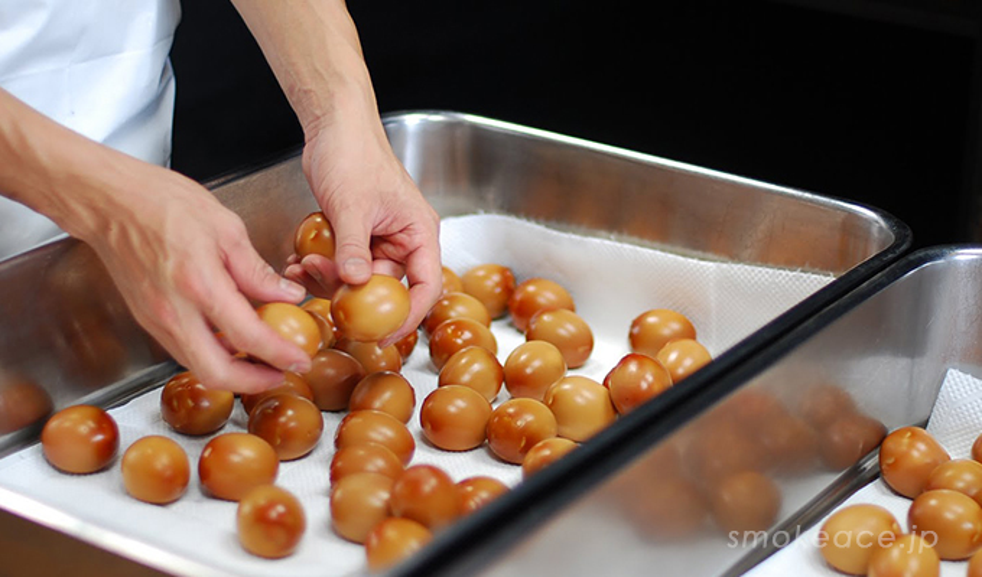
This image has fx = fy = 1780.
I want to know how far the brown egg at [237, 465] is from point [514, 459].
Estimated: 0.189 meters.
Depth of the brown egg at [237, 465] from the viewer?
Its depth is about 1.134 meters.
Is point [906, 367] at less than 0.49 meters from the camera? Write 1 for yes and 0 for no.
0
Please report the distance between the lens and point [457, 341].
1.306 meters from the camera.
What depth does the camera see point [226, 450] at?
Approximately 1.137 meters.
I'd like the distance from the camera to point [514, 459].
Approximately 1.199 meters.
